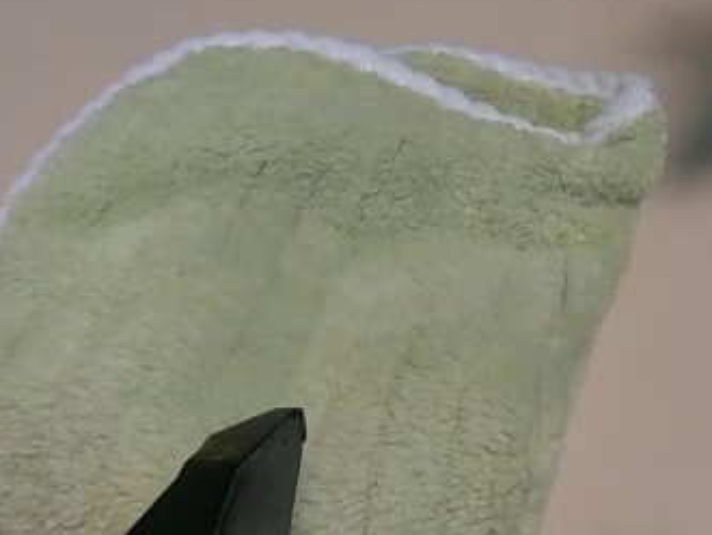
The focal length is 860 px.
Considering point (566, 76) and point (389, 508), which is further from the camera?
point (566, 76)

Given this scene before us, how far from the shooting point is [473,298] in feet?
0.609

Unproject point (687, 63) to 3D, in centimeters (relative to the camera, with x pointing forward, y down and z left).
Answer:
(31.6, -7.7, -12.4)

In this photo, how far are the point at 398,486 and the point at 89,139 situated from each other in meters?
0.101

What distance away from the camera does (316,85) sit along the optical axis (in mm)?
218

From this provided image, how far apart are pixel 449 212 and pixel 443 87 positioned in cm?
4.8

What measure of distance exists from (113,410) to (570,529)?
0.096 metres

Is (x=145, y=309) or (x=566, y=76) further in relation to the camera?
(x=566, y=76)

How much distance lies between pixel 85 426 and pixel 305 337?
45mm

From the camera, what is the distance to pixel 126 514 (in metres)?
0.156

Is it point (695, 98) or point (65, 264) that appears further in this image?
point (695, 98)

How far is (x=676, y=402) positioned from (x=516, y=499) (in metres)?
0.066

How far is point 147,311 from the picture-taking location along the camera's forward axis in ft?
0.571

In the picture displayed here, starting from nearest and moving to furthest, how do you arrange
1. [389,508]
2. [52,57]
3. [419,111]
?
[389,508]
[419,111]
[52,57]

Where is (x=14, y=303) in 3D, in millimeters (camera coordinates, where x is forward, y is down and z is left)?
(174, 7, 66)

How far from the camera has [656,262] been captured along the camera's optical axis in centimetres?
23.7

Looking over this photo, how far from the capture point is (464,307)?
0.184m

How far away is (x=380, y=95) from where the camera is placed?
0.728ft

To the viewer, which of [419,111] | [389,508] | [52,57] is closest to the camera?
[389,508]

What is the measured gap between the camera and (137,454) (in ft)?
0.520

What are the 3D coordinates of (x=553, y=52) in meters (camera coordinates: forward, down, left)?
(0.328, -0.081, -0.075)

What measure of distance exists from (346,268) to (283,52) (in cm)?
6.6

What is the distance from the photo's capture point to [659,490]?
0.180m
